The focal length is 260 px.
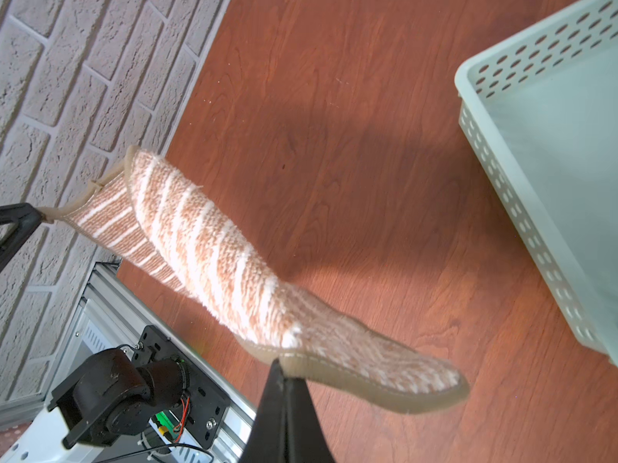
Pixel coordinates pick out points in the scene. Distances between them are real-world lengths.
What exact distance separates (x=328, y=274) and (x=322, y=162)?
6.03 inches

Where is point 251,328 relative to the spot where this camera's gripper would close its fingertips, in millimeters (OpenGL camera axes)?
(-18, 13, -9)

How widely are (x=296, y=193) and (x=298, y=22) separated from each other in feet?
1.011

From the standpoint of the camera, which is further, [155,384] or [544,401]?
[155,384]

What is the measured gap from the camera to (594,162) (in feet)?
0.888

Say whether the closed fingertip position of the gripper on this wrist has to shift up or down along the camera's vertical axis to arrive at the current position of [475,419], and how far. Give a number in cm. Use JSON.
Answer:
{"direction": "down", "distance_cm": 12.0}

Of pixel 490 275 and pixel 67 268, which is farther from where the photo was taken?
pixel 67 268

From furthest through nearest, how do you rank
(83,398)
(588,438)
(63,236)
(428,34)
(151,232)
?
1. (63,236)
2. (428,34)
3. (83,398)
4. (588,438)
5. (151,232)

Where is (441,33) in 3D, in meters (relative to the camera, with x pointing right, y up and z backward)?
(0.177, 0.249, -0.360)

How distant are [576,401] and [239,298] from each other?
315 millimetres

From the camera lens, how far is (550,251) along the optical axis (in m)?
0.204

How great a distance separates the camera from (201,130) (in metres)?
0.505

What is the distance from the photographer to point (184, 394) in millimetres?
372

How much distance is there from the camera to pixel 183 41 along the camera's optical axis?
52.9 cm

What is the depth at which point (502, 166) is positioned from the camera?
0.742 ft

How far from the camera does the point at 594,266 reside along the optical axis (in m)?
0.256

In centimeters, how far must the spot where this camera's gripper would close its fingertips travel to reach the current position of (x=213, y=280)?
5.2

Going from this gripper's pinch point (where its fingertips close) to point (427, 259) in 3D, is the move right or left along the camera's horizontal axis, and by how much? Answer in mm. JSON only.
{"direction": "right", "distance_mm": 141}

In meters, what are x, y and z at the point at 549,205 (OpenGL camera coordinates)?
(0.240, 0.025, -0.277)

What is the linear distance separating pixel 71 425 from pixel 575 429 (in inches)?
18.68

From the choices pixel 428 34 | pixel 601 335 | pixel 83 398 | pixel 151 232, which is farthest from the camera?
pixel 428 34

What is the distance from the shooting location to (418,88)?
0.356m

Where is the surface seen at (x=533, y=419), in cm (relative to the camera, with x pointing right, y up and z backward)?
(20.2, -15.9, -25.0)

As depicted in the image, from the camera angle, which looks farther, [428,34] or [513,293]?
[428,34]

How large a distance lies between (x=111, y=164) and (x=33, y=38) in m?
0.195

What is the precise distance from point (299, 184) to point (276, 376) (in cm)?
32.8

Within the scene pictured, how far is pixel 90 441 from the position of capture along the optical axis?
0.821 ft
